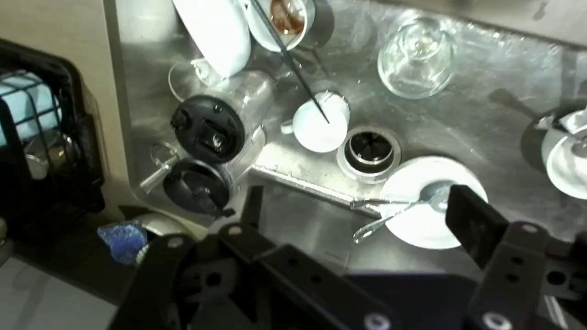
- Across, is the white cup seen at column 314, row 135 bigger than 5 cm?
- yep
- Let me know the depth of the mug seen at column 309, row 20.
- 50.4 cm
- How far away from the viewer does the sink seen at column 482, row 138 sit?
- 54.5 cm
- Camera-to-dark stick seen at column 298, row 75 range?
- 55.9 cm
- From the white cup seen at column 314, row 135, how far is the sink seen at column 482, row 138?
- 27.1 cm
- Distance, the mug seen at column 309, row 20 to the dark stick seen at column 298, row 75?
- 8.8 cm
